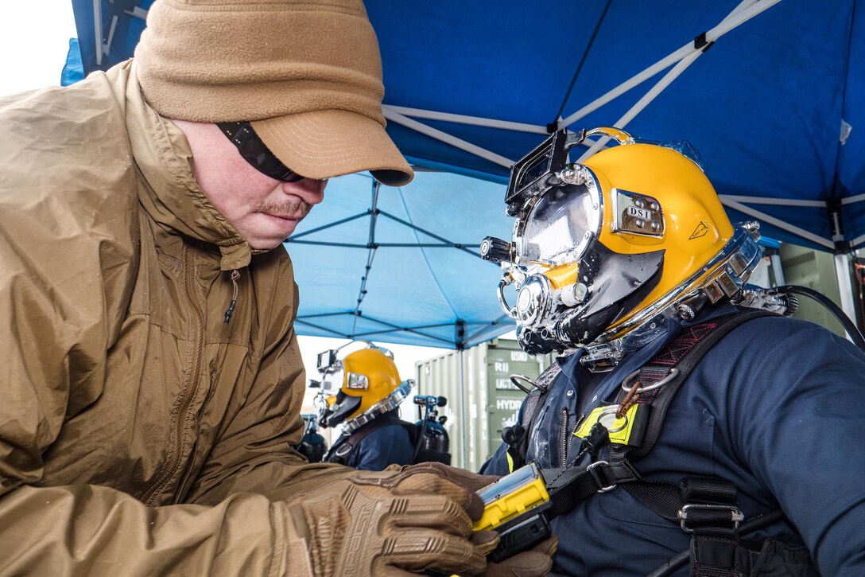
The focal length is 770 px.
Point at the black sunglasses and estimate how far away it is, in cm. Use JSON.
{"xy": [257, 152], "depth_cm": 81.9}
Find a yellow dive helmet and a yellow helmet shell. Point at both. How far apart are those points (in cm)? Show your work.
Yellow dive helmet: at (613, 240), depth ~ 106.4 cm
Yellow helmet shell: at (676, 208), depth ~ 110.3 cm
Gap in the image plane ~ 11.1 cm
Depth gap = 110.3 - 106.4 = 3.9 cm
Distance = sqrt(gap in the image plane**2 + depth gap**2) = sqrt(11.1**2 + 3.9**2) = 11.8 cm
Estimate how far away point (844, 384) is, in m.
0.848
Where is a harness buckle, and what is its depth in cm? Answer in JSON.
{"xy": [709, 516], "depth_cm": 89.5}
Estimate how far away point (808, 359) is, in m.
0.878
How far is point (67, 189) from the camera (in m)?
0.704
